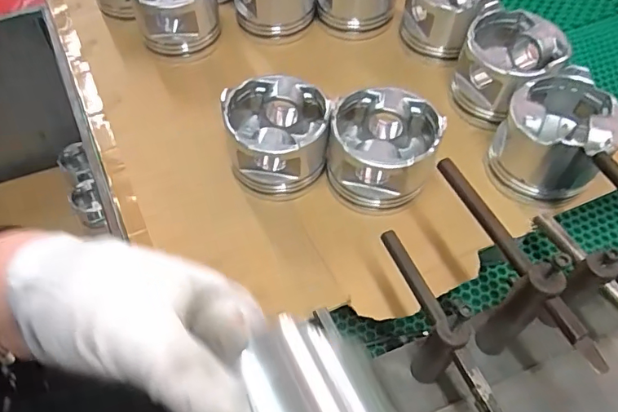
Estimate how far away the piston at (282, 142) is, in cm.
48.6
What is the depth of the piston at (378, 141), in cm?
47.5
